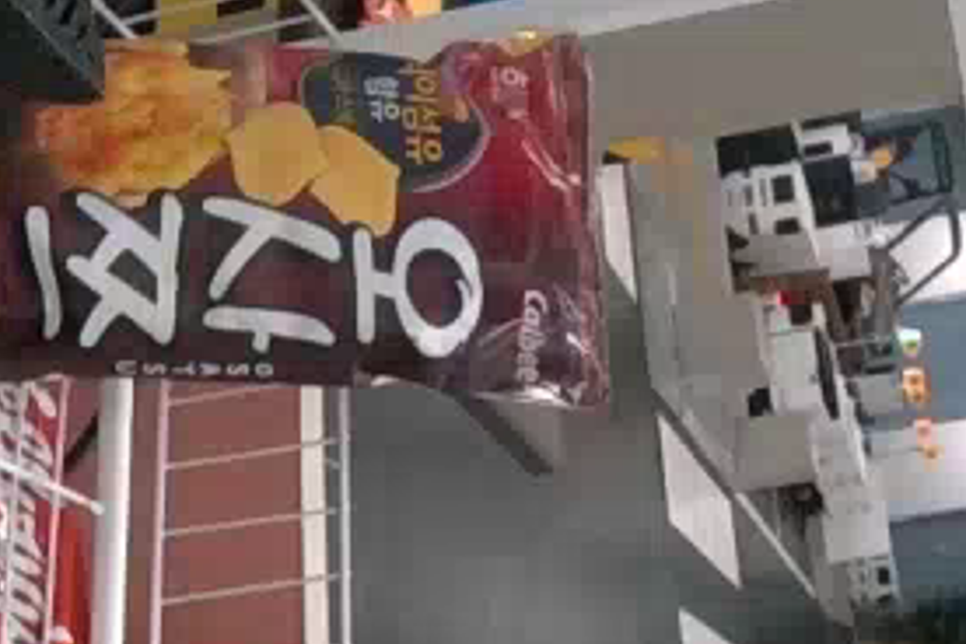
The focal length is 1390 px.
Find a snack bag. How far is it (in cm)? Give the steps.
Location: (267, 215)
Edge pixels: (267, 47), (267, 379)
Size in the image = 379 - 47 = 332 px
True size ≈ 12.3 cm
Distance from the camera = focal length · true size / size in the image = 1390 · 12.3 / 332 = 51.5 cm
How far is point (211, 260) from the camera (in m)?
0.466
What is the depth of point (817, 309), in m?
7.727
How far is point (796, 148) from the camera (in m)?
7.753
